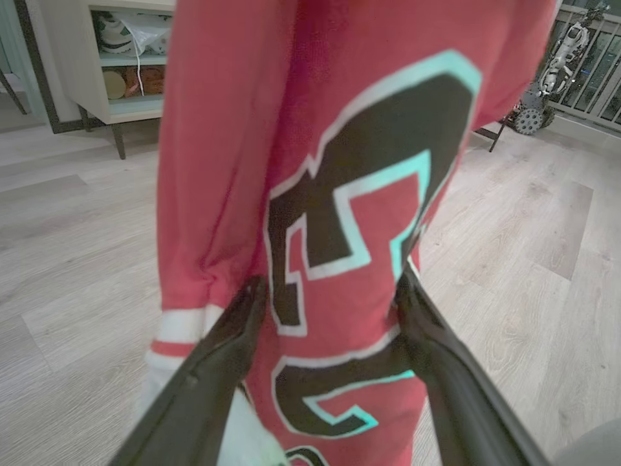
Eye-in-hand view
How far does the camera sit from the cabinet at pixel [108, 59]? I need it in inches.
About 43.1 inches
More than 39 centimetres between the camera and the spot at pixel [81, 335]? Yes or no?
Yes
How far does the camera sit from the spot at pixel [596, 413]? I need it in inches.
About 26.3 inches
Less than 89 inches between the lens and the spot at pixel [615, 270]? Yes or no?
Yes
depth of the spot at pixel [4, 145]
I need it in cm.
About 128.4 centimetres
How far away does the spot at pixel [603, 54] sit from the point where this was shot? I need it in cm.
About 272.9 centimetres
